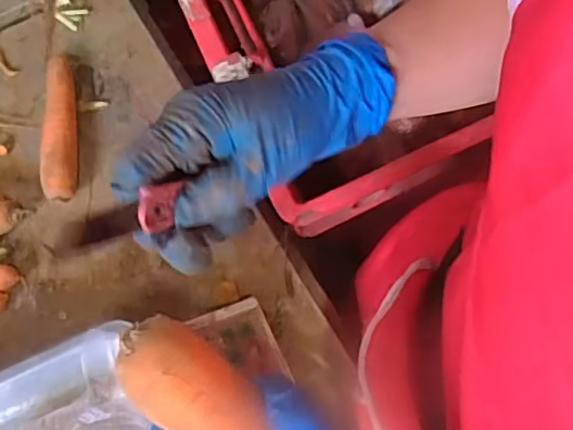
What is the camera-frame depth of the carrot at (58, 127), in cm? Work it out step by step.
Edges: (59, 53), (58, 201)
True size across the line of sight ≈ 12.8 cm
Apparent size = √((59 - 58)² + (201 - 53)²) = 148 px
Focal length ≈ 630 px
Distance from the camera = focal length × true size / apparent size = 630 × 12.8 / 148 = 54.5 cm
